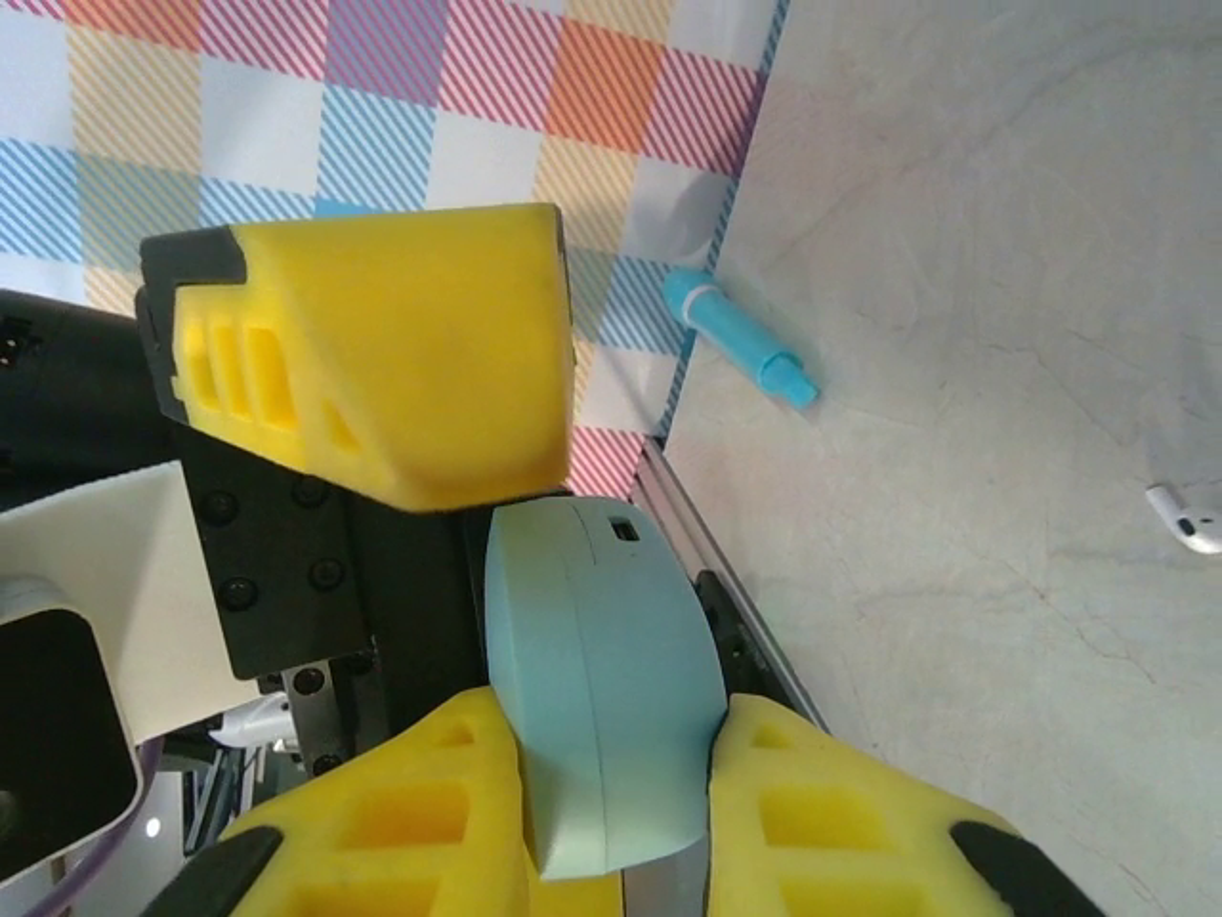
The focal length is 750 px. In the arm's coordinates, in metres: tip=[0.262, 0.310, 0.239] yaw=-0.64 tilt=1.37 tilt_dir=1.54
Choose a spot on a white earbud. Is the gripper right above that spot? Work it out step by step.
White earbud: at (1198, 526)
Spot straight below the gripper: (614, 744)
Offset right in the image ≈ -0.052 m (as if seen from straight overhead; perspective puts the point's pixel right of the landing spot)
Offset up in the image ≈ 0.076 m
Image right, in the arm's axes = (cos(yaw), sin(yaw)) = (cos(-0.64), sin(-0.64)) = (0.802, -0.597)
Image up, in the arm's axes = (-sin(yaw), cos(yaw)) = (0.597, 0.802)
Move = offset right × image right + offset up × image up = -0.052 × (0.802, -0.597) + 0.076 × (0.597, 0.802) = (0.004, 0.092) m
Goal = tip + move = (0.262, 0.310) + (0.004, 0.092) = (0.266, 0.402) m
Length of the move = √(0.004² + 0.092²) = 0.092 m
Lined up (within 0.02 m)? 0.092 ≥ 0.02, so no
